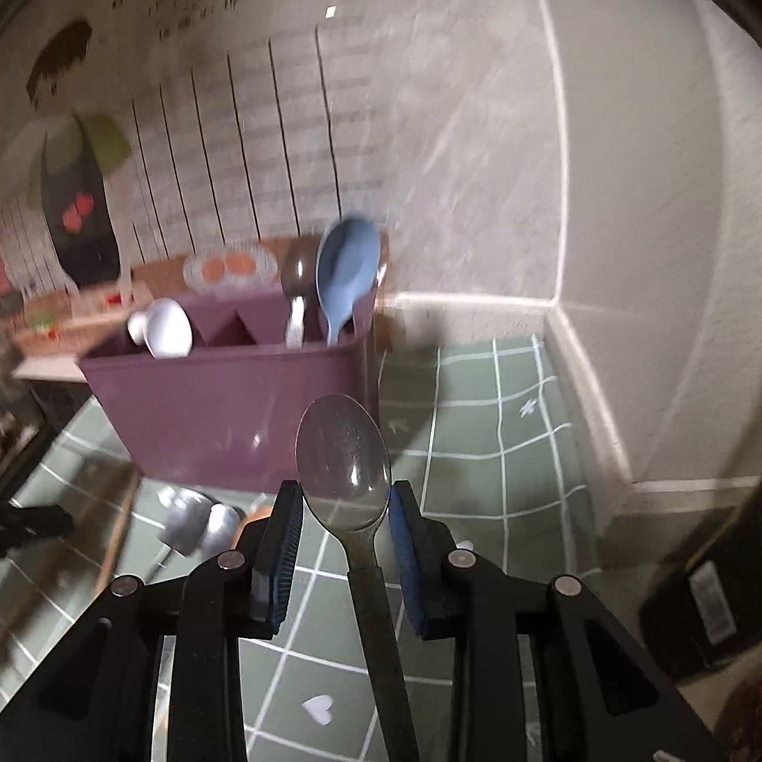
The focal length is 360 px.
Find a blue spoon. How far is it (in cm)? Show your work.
Location: (348, 252)
Edges: (316, 275), (372, 286)
Size in the image = √((372 - 316)² + (286 - 275)²) = 57 px
Actual size ≈ 3.2 cm
Depth = focal length × actual size / size in the image = 360 × 3.2 / 57 = 20.2 cm
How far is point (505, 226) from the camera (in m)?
0.245
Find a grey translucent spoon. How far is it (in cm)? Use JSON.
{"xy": [332, 421], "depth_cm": 14.9}
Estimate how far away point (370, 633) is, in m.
0.097
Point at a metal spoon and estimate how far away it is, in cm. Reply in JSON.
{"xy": [296, 276], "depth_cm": 21.0}
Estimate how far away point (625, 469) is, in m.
0.132
